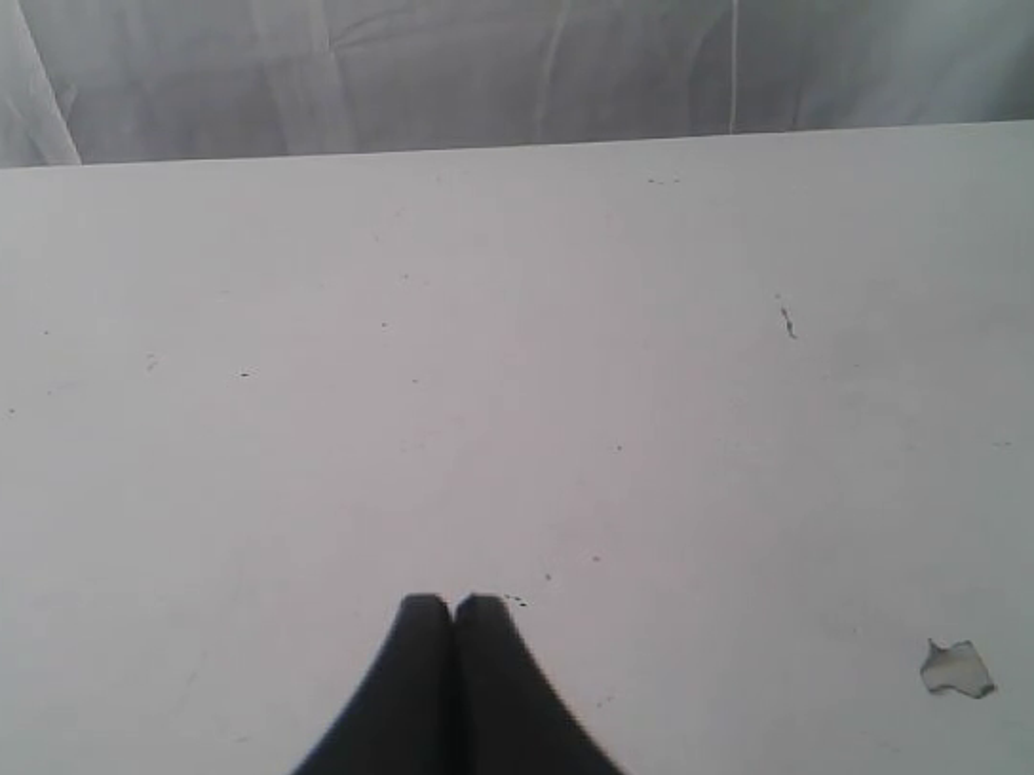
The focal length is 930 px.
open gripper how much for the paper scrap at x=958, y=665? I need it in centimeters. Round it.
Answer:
2 cm.
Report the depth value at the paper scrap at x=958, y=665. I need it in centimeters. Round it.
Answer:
30 cm.
